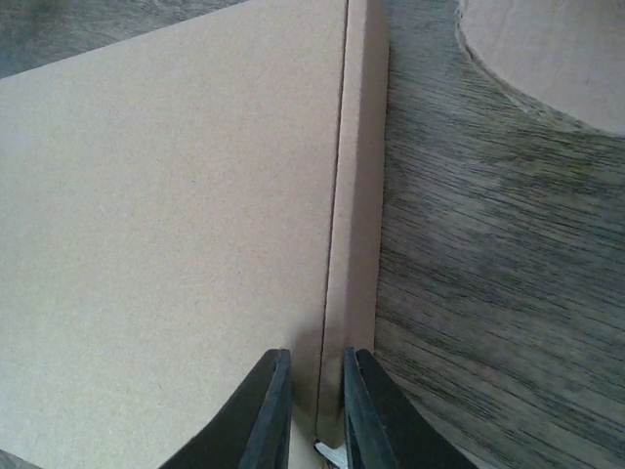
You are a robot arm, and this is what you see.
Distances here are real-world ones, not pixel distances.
Let me check the distance from the spot at pixel (x=570, y=324) to the spot at pixel (x=482, y=302). Round it.
=> The segment joining the spot at pixel (x=570, y=324) and the spot at pixel (x=482, y=302) has a length of 1 in.
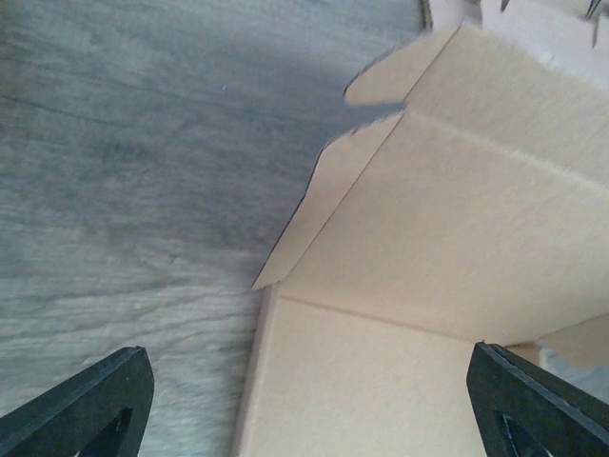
Let me check the distance from the spot at pixel (x=197, y=170) to the spot at pixel (x=93, y=33). Round it.
=> The segment joining the spot at pixel (x=197, y=170) and the spot at pixel (x=93, y=33) has a length of 5 in.
